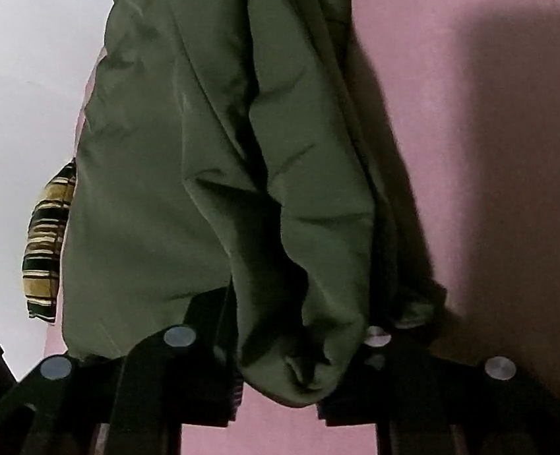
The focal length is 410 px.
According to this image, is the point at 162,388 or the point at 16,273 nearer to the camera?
the point at 162,388

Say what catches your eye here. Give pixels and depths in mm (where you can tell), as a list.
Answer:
- striped cushion [49,246]: 901 mm
- shirt [256,126]

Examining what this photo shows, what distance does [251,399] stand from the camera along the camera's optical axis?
0.483 ft

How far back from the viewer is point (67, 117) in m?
1.33

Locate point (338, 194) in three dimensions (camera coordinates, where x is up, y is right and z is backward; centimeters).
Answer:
(0.9, 1.6, -11.1)

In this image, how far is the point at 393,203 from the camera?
0.11m

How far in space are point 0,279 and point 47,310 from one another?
41.4cm

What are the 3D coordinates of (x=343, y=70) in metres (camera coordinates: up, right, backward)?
(0.055, 0.023, -0.136)

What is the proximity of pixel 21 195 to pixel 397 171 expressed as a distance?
4.688ft

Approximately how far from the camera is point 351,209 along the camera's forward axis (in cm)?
10.8

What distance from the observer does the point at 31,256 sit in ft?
2.98

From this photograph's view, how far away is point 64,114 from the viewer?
4.323 feet

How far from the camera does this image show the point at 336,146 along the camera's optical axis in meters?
0.11

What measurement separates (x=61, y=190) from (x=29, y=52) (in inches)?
21.55

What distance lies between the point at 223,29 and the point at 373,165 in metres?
0.07

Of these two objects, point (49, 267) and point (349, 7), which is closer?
point (349, 7)

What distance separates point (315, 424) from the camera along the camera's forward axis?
11.9 cm

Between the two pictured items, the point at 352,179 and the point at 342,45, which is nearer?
the point at 352,179
